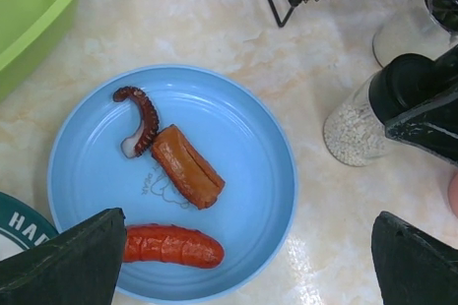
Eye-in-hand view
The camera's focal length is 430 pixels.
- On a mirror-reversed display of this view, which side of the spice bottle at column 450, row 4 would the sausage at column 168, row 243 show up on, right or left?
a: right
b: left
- a
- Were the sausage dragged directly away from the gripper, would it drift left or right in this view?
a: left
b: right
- a
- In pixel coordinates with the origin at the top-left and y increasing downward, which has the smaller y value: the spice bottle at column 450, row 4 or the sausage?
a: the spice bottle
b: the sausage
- a
